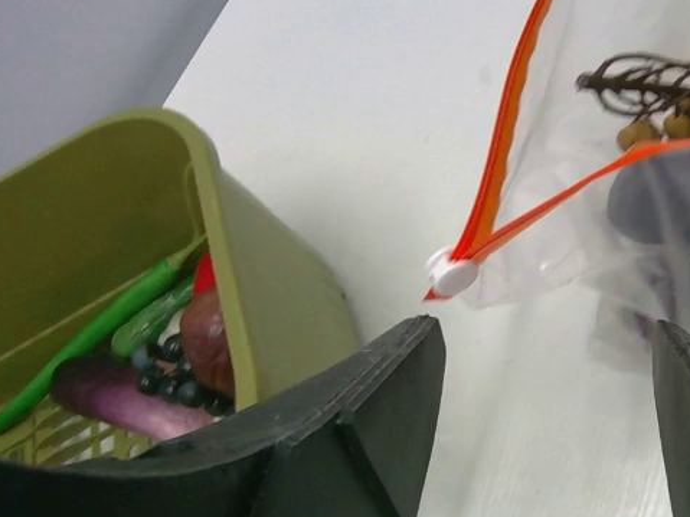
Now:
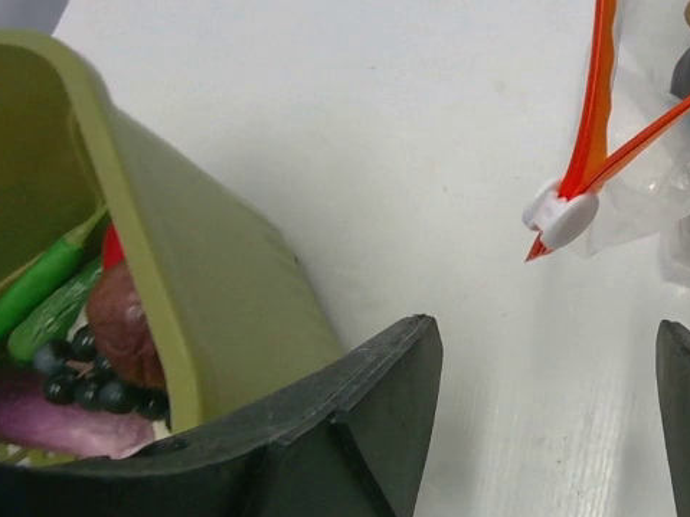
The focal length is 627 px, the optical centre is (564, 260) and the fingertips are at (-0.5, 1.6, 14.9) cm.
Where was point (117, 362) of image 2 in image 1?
[197, 367]
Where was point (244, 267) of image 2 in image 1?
[300, 301]
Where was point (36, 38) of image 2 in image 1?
[171, 114]
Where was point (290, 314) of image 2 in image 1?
[331, 342]
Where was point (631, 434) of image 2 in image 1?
[600, 475]
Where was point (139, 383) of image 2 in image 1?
[210, 385]
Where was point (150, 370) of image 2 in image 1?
[221, 376]
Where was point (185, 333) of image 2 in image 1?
[252, 349]
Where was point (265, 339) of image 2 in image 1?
[309, 361]
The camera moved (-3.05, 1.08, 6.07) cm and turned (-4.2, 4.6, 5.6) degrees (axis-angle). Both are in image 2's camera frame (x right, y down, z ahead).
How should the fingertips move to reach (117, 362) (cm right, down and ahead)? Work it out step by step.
Match in image 1: (197, 367)
Lens distortion: small
With the camera's turn undone = (197, 367) rotated by (4.2, -4.6, -5.6) degrees = (142, 364)
Disparity in x = 142 − 117 = 25 px
Pixels from centre = 142 − 564 = -422 px
Depth = (focal length × move right − pixels from centre × move ahead) ÷ disparity = (627 × (-3.05) − (-422) × 6.07) ÷ 25 = (-1912.35 − (-2561.54)) ÷ 25 = 649.19 ÷ 25 = 26.0 cm
Right of the camera ≈ -18.8 cm
Down from the camera ≈ 4.3 cm
From the fingertips = (right, down, depth) − fingertips = (-18.8, 4.3, 26.0) − (-0.5, 1.6, 14.9) = (-18.3, 2.7, 11.1) cm
Between the fingers? no
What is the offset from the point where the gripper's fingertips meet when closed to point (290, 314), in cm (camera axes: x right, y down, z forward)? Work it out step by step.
Match in image 1: (331, 342)
Lens distortion: small
With the camera's turn undone = (331, 342) rotated by (4.2, -4.6, -5.6) degrees = (281, 323)
Disparity in x = 281 − 290 = -9 px, too small to triangulate
Depth ≈ 29.2 cm
Right of the camera = (x − centre x) × depth ÷ focal length = (290 − 564) × 29.2 ÷ 627 = -12.8 cm
Down from the camera = (y − centre y) × depth ÷ focal length = (314 − 260) × 29.2 ÷ 627 = 2.5 cm
From the fingertips = (right, down, depth) − fingertips = (-12.8, 2.5, 29.2) − (-0.5, 1.6, 14.9) = (-12.3, 0.9, 14.3) cm
Between the fingers? no
